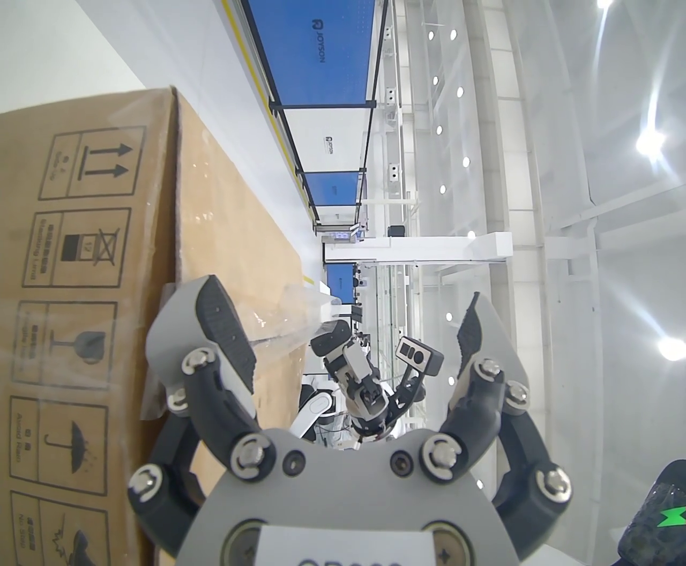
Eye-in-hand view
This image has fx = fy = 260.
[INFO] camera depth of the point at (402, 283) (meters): 7.41
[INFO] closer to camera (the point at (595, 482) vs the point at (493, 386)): point at (493, 386)
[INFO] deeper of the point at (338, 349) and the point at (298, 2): point at (298, 2)
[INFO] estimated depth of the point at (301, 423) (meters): 1.90
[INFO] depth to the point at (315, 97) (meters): 2.61
